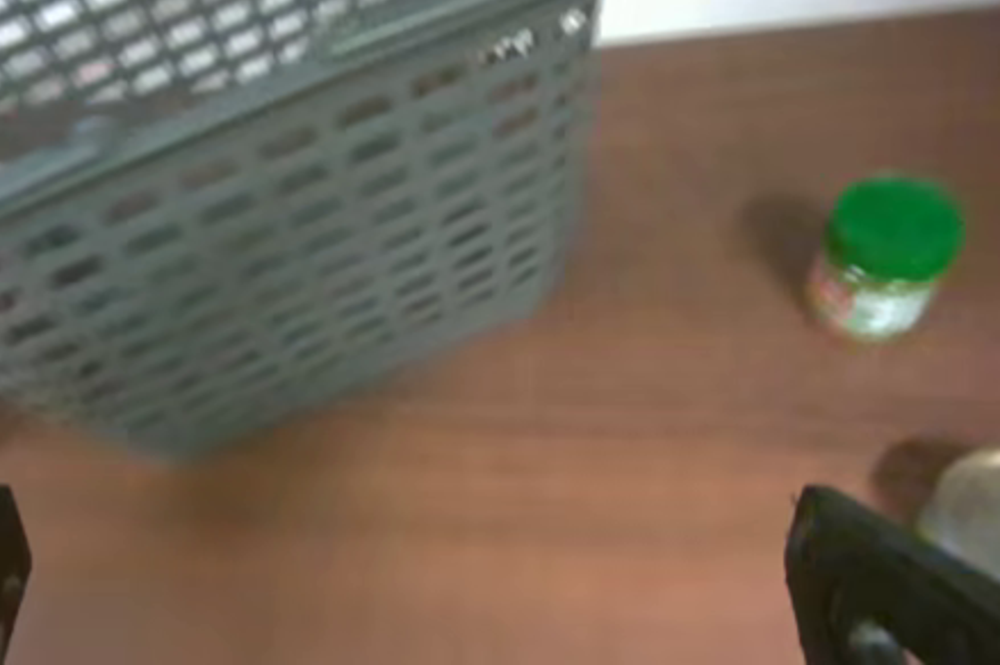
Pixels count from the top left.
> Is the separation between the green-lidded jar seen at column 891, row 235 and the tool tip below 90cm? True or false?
true
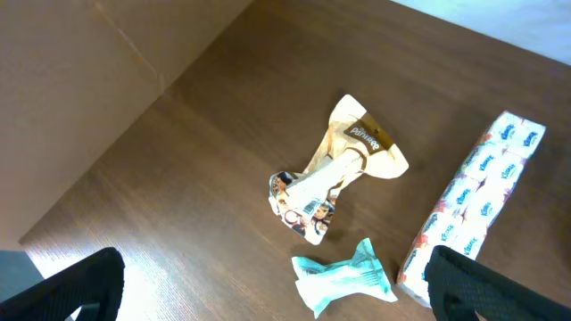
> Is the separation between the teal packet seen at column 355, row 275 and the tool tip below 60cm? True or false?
true
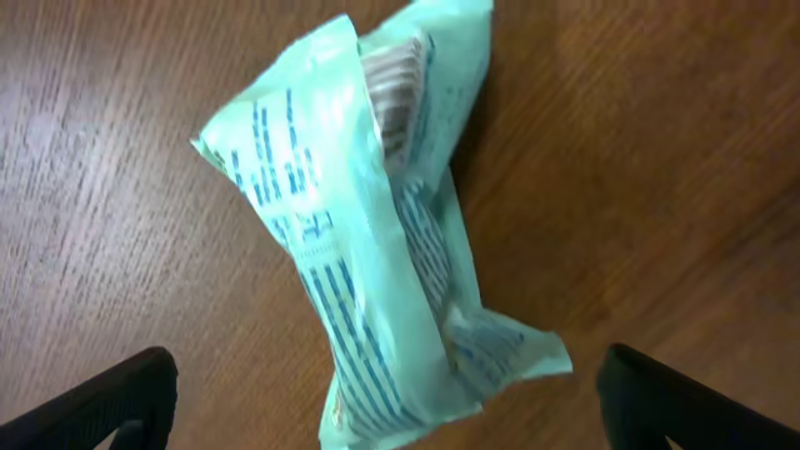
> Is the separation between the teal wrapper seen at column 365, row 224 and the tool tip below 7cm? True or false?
true
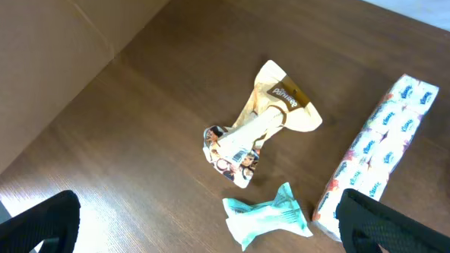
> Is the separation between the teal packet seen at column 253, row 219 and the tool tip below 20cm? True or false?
false
